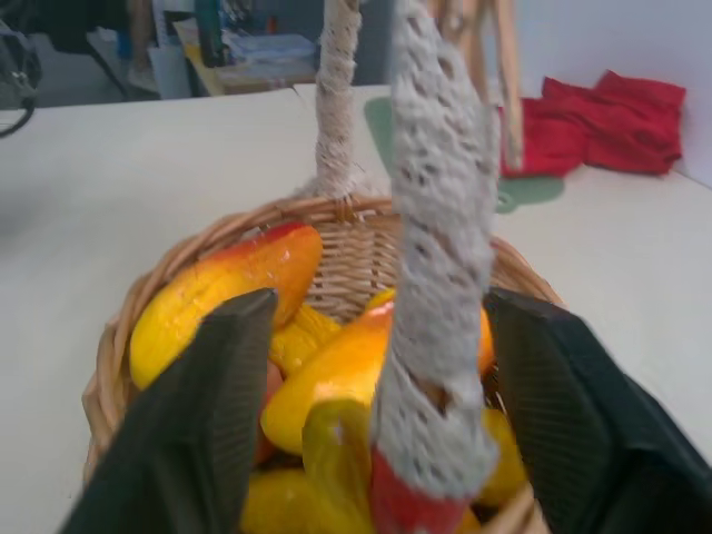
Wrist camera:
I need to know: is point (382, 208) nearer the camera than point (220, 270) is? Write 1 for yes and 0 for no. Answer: 0
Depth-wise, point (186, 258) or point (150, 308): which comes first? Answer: point (150, 308)
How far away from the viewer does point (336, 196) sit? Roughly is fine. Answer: 248 mm
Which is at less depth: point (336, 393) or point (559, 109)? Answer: point (336, 393)
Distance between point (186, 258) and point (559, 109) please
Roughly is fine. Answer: 554 mm
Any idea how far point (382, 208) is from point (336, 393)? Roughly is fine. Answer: 116 mm
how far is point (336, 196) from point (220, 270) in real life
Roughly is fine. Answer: 81 mm
